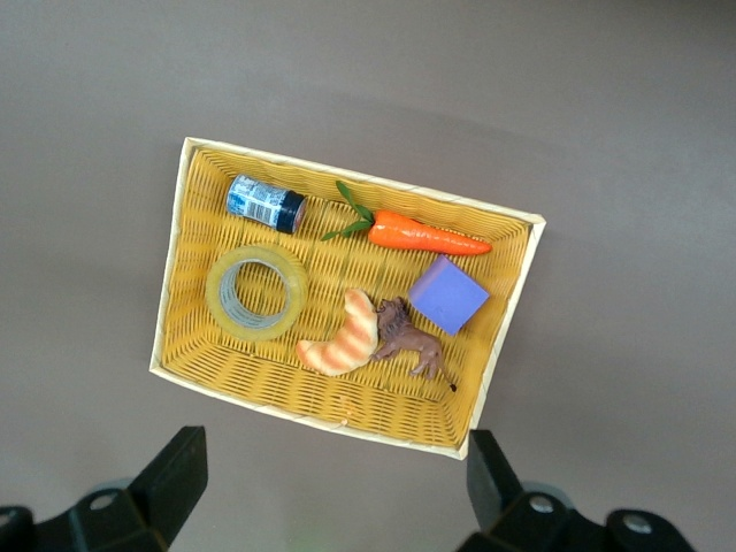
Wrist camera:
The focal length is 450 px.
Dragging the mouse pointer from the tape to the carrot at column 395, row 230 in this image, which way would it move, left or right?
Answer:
right
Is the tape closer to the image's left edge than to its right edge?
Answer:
yes
